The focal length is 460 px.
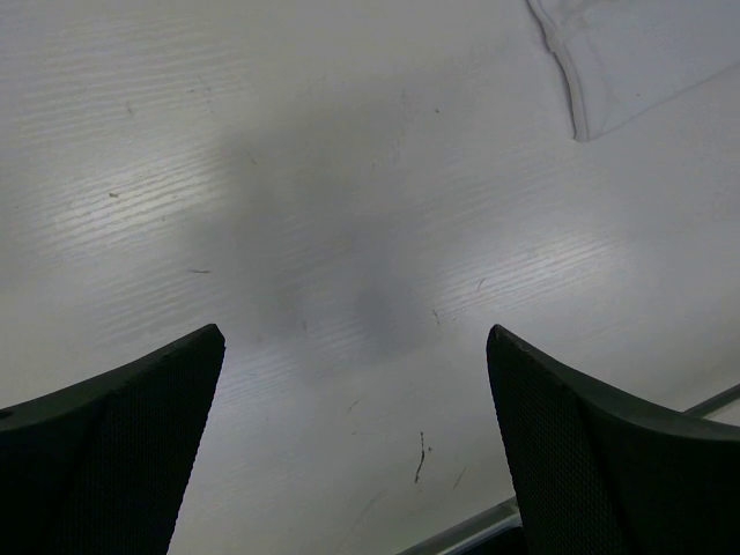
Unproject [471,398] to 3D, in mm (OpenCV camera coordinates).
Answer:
(71, 82, 318)

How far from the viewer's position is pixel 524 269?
12.08 inches

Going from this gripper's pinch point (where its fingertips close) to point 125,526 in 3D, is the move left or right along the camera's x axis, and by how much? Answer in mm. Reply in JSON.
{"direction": "left", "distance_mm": 43}

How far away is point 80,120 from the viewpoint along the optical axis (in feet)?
0.725

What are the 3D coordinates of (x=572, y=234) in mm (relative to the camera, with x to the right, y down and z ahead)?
(139, -33, 311)

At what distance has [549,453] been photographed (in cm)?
9.5

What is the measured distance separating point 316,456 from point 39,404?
231 millimetres

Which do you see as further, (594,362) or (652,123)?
(594,362)

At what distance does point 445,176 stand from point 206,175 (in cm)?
13.8

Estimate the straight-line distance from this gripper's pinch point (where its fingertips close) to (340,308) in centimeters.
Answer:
12.9

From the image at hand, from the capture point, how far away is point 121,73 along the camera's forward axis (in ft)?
0.727

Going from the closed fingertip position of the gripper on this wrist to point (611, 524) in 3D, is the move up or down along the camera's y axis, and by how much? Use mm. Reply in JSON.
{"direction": "down", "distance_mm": 22}

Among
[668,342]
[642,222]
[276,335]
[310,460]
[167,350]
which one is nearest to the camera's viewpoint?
[167,350]

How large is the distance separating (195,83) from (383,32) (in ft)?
0.344

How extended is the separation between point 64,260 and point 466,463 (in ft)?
0.939

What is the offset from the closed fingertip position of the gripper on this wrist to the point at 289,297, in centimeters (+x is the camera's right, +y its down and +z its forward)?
(-4.1, -0.7, 11.8)

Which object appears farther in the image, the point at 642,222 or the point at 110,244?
the point at 642,222

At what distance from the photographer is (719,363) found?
1.246ft

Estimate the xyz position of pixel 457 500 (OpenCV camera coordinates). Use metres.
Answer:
(0.065, 0.162, 0.335)

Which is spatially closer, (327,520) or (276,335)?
(276,335)

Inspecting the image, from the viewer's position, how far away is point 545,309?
1.045 ft

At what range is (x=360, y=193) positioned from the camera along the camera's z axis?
266 mm

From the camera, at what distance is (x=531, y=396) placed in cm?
10.5

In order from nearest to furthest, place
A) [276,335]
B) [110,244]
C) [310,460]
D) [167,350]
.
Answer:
[167,350] < [110,244] < [276,335] < [310,460]

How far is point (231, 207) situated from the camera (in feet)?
0.816

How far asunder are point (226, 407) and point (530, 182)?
237 mm

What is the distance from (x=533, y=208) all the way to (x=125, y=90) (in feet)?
0.806
